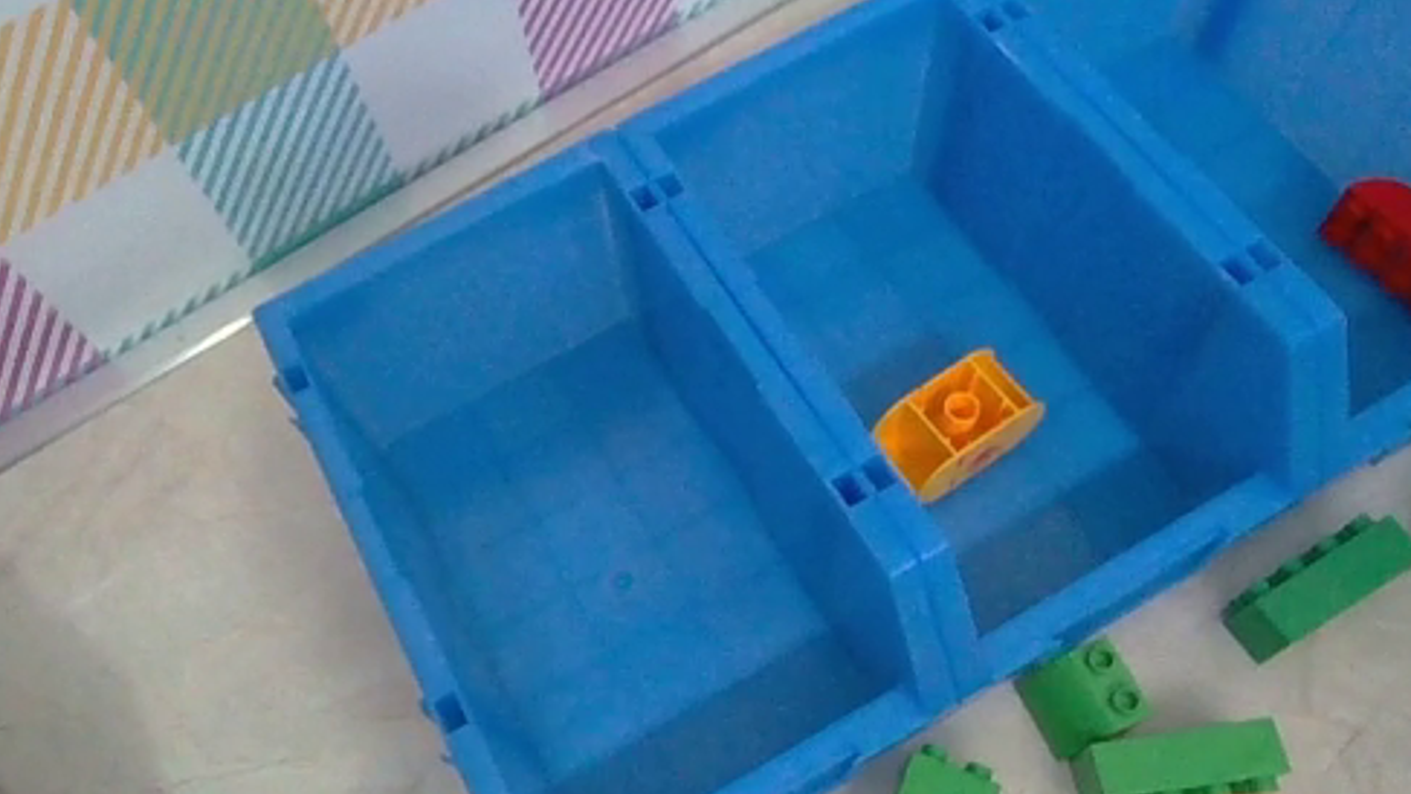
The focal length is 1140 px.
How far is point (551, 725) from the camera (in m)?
0.45
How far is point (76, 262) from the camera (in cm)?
52.1
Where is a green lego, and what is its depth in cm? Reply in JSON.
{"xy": [1368, 554], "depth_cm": 41.1}
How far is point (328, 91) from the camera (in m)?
0.53
